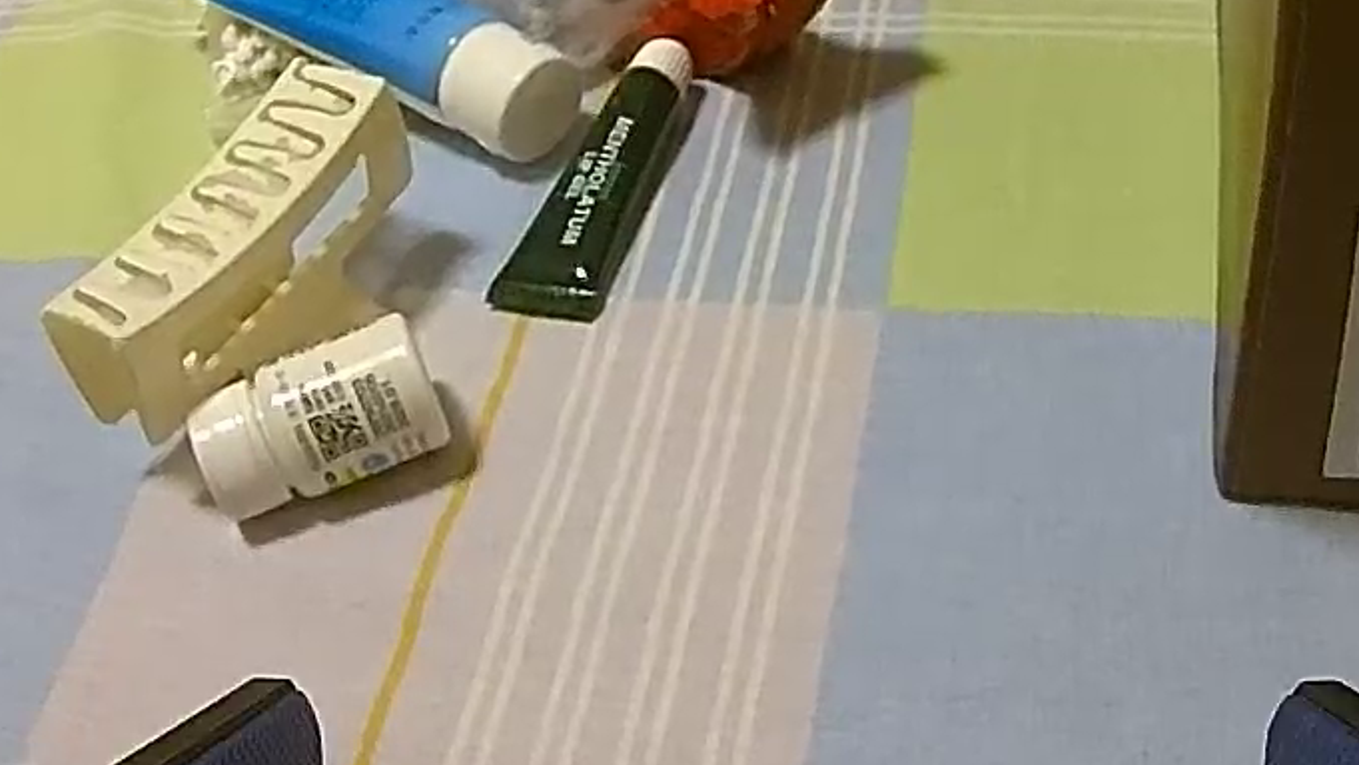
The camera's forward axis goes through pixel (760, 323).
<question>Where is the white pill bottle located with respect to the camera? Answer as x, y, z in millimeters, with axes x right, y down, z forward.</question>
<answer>(-87, 19, 273)</answer>
